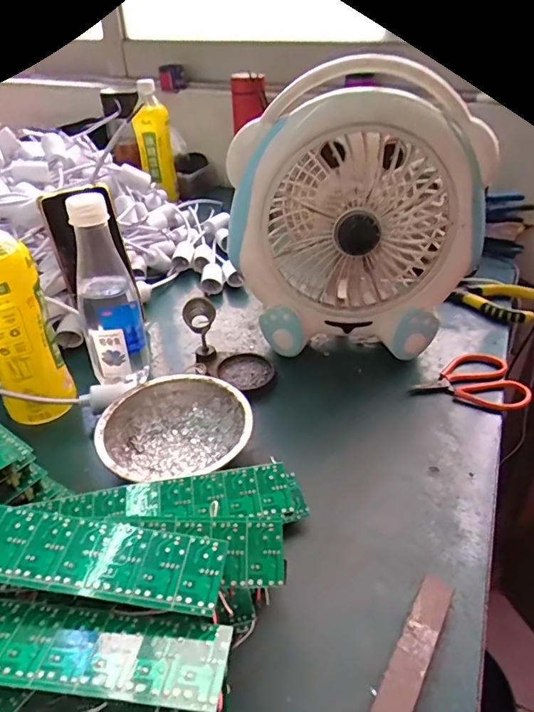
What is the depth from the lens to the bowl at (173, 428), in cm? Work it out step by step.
Edges: (93, 438), (252, 415)
True span across the view ≈ 14.1 cm
Span in pixels = √((252 − 93)² + (438 − 415)²) = 161 px
Focal length ≈ 470 px
Depth = focal length × true span ÷ span in pixels = 470 × 14.1 ÷ 161 = 41.2 cm
